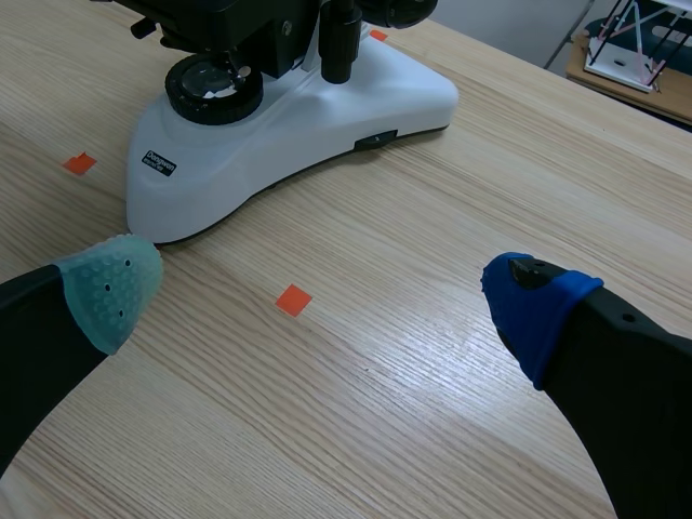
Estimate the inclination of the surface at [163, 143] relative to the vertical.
69°
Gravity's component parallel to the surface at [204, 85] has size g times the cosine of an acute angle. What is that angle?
87°
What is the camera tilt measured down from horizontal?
60°
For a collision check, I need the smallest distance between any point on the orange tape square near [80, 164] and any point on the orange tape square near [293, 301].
7.7 inches
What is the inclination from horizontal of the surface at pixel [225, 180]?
81°
